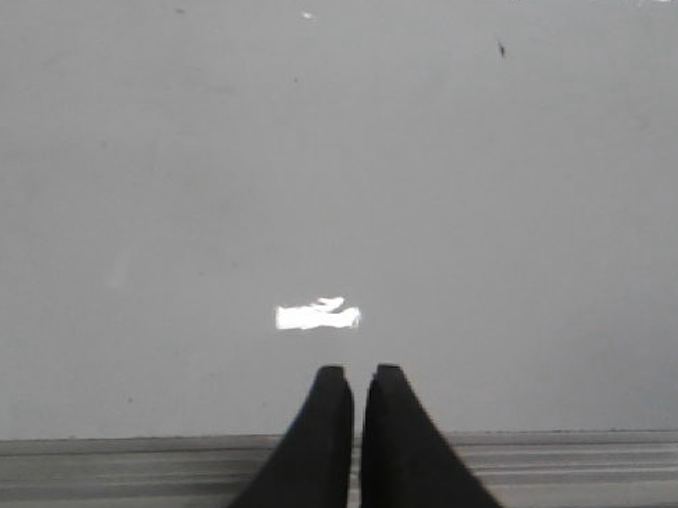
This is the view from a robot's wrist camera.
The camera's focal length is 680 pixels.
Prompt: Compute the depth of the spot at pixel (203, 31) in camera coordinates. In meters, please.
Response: 0.161 m

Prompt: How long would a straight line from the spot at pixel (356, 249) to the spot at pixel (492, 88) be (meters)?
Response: 0.053 m

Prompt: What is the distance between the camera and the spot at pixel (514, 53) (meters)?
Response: 0.170 m

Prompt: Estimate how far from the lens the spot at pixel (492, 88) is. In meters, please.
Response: 0.169 m

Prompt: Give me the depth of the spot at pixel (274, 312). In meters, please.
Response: 0.166 m

